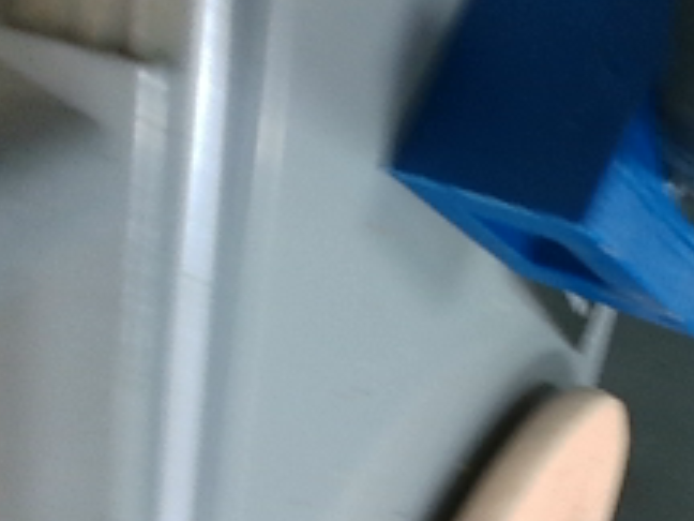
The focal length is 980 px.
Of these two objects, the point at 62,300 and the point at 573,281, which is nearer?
the point at 62,300

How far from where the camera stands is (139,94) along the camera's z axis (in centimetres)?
12.1

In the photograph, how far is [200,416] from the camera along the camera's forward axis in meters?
0.138

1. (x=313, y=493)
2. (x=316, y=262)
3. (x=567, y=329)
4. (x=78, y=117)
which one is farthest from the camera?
(x=567, y=329)

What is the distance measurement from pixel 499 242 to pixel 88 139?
0.069 meters

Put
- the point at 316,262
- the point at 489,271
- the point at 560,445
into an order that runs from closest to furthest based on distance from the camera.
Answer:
the point at 316,262
the point at 489,271
the point at 560,445

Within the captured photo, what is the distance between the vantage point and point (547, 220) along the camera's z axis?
13.2cm

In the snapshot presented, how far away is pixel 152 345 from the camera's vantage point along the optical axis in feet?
0.434

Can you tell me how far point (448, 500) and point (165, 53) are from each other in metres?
0.138

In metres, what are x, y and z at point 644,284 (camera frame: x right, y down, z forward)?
(0.041, 0.003, 0.134)

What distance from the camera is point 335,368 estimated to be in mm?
161

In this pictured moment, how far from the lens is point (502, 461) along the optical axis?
0.216 meters

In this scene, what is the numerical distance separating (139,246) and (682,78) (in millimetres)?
69

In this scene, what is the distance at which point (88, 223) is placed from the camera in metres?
0.127

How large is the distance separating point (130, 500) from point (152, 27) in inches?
2.59

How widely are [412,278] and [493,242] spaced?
16 millimetres

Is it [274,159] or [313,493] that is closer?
[274,159]

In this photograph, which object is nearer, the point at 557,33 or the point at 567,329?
the point at 557,33

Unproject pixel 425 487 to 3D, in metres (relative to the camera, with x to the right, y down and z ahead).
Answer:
(0.017, 0.049, 0.209)

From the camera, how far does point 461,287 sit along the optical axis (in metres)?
0.190

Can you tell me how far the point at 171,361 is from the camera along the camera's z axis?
0.437 feet

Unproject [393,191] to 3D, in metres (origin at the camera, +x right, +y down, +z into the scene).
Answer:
(0.007, -0.011, 0.158)

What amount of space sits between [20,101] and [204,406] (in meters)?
0.046
